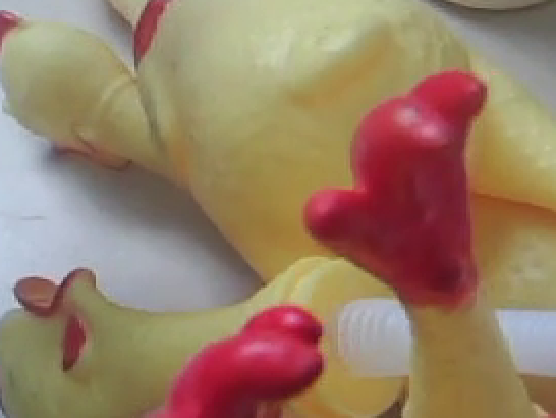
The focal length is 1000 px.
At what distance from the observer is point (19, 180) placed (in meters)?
0.407

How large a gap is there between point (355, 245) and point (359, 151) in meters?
0.013

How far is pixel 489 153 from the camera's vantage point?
27.5 centimetres

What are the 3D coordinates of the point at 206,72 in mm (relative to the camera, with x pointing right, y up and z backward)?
(-19, 37, -272)

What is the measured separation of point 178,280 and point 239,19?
0.415 ft

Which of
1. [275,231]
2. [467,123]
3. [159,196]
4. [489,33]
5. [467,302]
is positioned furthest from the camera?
[489,33]

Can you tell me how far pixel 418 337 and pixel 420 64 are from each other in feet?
0.375

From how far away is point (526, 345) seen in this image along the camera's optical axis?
0.637 feet

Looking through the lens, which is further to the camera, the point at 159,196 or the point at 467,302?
the point at 159,196

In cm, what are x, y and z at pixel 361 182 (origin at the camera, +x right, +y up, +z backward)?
(1.0, 0.3, -12.3)

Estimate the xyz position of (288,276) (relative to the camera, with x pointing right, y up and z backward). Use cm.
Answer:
(0.2, -1.6, -24.0)

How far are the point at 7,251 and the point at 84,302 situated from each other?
0.102m

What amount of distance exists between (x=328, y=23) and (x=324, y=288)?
6.5cm

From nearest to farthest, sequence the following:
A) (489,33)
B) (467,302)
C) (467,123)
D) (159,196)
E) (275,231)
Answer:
1. (467,123)
2. (467,302)
3. (275,231)
4. (159,196)
5. (489,33)

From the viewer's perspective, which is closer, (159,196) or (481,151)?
(481,151)

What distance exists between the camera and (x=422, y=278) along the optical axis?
136 mm

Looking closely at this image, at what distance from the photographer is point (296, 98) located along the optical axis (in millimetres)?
247

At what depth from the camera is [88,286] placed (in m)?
0.301

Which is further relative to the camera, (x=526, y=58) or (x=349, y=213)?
(x=526, y=58)

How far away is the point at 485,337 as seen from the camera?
6.25 inches

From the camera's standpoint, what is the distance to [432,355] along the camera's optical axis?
160 mm

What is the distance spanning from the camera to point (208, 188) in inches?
11.04

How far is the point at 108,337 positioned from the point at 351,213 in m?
0.179
